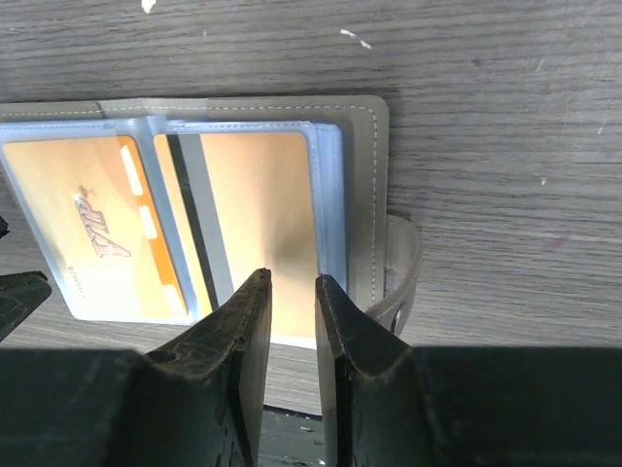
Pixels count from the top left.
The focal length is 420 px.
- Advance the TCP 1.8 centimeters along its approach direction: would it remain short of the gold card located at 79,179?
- yes
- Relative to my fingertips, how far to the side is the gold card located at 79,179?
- left: 8.3 centimeters
